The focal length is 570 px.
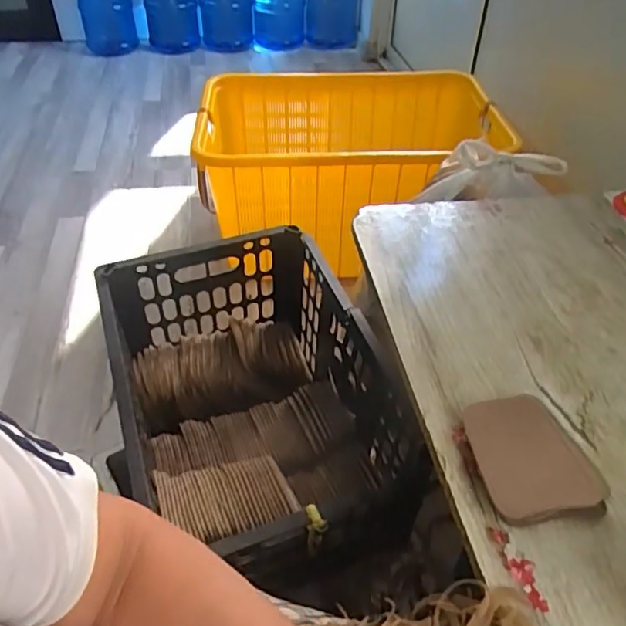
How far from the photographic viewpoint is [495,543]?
17.84 inches

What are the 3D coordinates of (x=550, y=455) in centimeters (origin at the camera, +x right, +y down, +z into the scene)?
(20.4, 12.2, 48.7)

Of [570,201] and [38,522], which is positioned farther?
[570,201]

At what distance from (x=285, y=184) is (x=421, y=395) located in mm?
912

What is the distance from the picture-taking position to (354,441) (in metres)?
0.848

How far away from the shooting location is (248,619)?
0.916ft

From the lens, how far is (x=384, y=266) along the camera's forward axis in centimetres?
70.8

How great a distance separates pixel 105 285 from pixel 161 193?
1.315 metres

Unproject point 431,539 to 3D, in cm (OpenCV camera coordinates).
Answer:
(21.3, 40.7, 101.9)

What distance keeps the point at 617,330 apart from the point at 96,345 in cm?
116.4

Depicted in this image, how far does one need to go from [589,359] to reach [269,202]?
0.935 metres

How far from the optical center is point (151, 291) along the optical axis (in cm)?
90.8

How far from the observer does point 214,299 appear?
0.977 m

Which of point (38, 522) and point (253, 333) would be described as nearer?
point (38, 522)

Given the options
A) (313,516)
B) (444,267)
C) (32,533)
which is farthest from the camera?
(444,267)

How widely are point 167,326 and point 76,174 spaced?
1434 millimetres

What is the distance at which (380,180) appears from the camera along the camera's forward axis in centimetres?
136.7

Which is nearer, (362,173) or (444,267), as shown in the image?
(444,267)

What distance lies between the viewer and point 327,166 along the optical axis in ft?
4.371

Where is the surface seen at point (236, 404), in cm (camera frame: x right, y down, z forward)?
(-12.5, 15.0, 92.7)

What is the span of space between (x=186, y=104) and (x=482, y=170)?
2.078 metres

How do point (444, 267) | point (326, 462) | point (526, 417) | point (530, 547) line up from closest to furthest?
1. point (530, 547)
2. point (526, 417)
3. point (444, 267)
4. point (326, 462)

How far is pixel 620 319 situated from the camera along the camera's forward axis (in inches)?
26.33
